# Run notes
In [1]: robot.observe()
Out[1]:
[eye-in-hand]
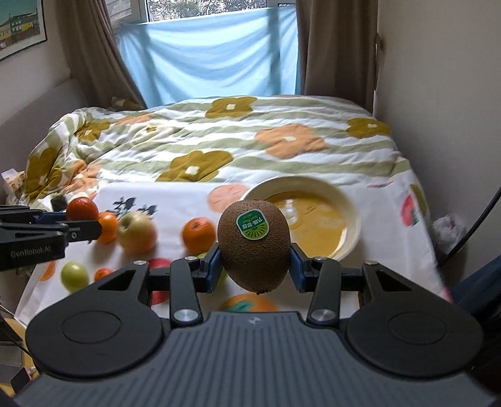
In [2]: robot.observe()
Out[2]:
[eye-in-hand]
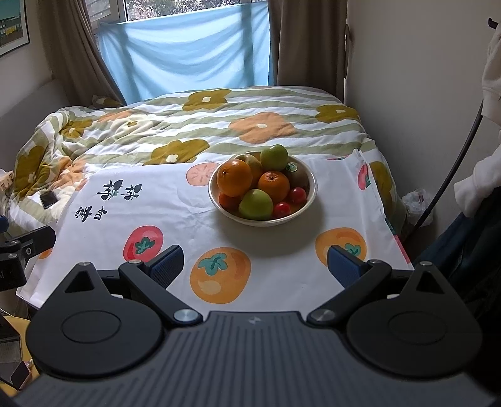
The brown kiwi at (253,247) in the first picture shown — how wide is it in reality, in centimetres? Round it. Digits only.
4
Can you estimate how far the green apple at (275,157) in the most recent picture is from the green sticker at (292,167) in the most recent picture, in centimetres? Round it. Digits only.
4
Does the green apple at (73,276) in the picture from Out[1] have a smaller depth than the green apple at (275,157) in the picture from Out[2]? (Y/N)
Y.
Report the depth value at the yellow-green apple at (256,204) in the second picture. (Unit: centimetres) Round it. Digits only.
38
